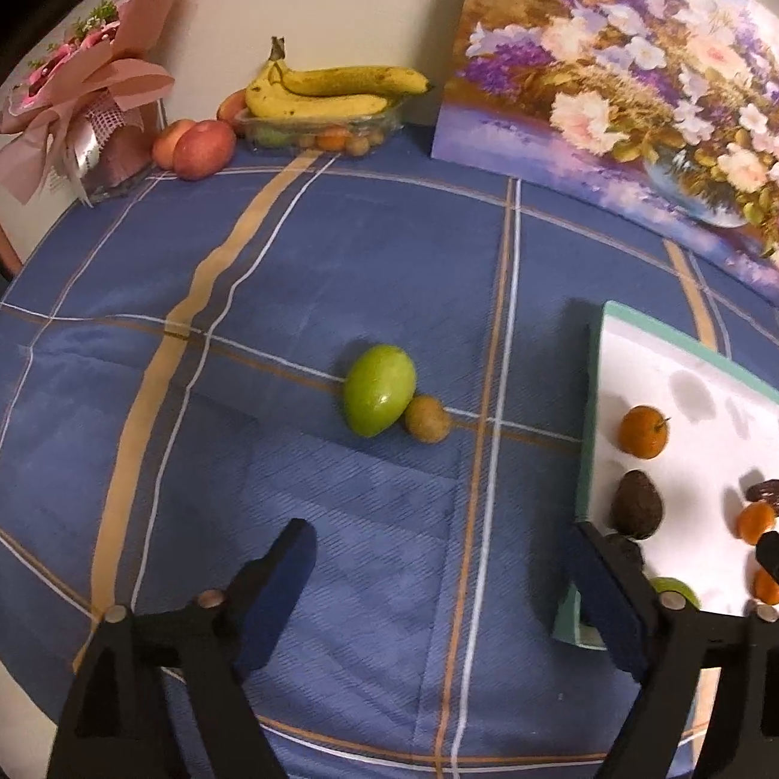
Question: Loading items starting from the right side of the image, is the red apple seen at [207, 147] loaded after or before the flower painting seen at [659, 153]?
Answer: after

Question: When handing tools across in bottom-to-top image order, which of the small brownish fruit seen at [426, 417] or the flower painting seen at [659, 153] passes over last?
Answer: the flower painting

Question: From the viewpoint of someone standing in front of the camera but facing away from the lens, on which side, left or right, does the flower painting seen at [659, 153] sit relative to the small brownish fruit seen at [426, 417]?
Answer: right

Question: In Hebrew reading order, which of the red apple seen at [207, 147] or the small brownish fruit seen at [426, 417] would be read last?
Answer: the red apple

